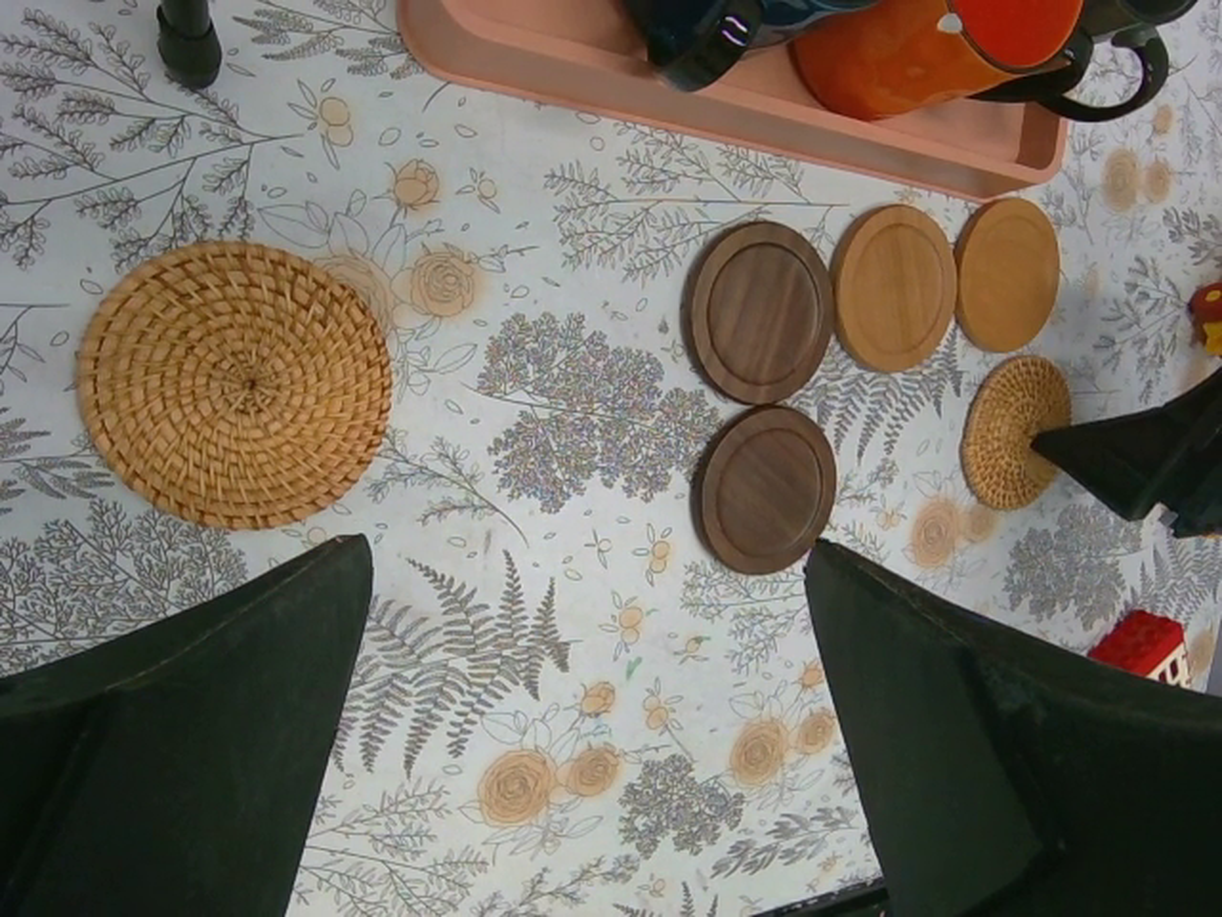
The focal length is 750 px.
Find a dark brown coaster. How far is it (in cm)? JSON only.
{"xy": [760, 314], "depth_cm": 37.1}
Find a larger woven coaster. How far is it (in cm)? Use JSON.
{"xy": [235, 367], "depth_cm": 27.7}
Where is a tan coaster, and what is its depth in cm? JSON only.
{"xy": [1007, 253], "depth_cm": 44.1}
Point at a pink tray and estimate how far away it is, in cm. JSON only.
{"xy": [566, 52], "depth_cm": 27.7}
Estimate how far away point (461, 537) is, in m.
0.33
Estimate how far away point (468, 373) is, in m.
0.32
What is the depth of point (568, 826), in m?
0.38
